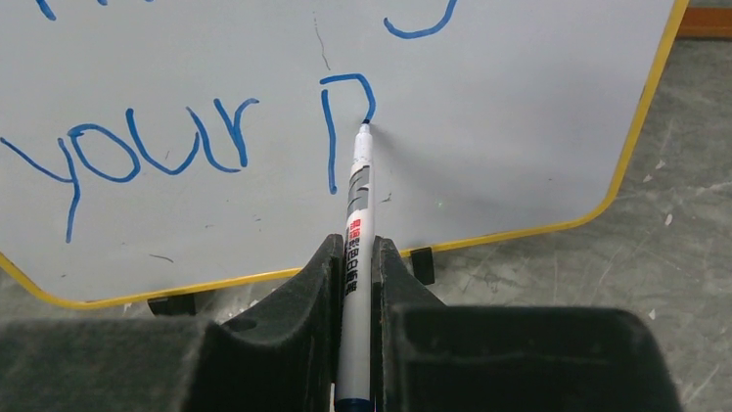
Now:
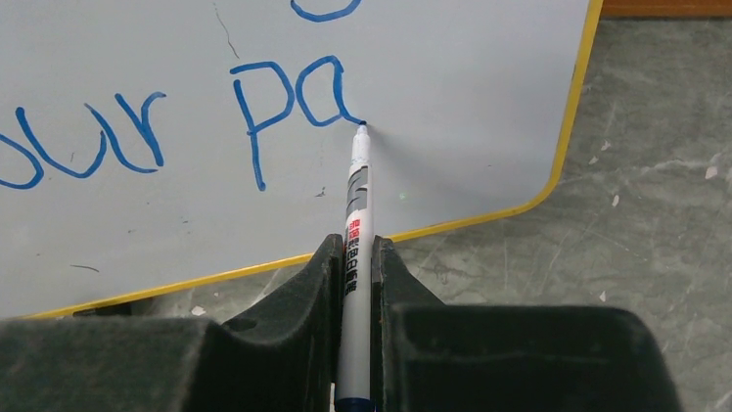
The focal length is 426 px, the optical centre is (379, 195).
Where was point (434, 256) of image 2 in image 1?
[485, 265]
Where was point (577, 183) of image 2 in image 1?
[630, 200]
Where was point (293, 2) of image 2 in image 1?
[386, 20]
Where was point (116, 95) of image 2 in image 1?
[215, 100]
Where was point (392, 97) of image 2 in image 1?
[467, 111]
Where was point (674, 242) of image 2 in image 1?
[728, 264]
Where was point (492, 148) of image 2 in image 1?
[555, 163]
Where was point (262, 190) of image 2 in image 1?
[333, 193]
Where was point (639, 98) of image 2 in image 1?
[696, 118]
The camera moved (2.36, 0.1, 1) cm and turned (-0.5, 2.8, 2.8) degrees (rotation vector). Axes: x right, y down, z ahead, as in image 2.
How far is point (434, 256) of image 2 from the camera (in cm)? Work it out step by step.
Same point in image 1: (485, 265)
Lens distortion: small
With the camera's turn undone = (485, 265) rotated by (0.5, -2.8, -2.8) degrees = (466, 256)
Parallax in x = 466 - 434 = 32 px
Pixels from centre = 466 - 379 = 87 px
Depth = (focal length * move right - pixels from centre * move ahead) / parallax = (426 * 2.36 - 87 * 1) / 32 = (1005.36 - 87) / 32 = 918.36 / 32 = 28.7 cm
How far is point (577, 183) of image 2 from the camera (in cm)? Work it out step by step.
Same point in image 1: (630, 200)
Lens distortion: small
With the camera's turn undone = (630, 200) rotated by (0.5, -2.8, -2.8) degrees = (603, 185)
Parallax in x = 603 - 577 = 26 px
Pixels from centre = 603 - 379 = 224 px
Depth = (focal length * move right - pixels from centre * move ahead) / parallax = (426 * 2.36 - 224 * 1) / 26 = (1005.36 - 224) / 26 = 781.36 / 26 = 30.1 cm
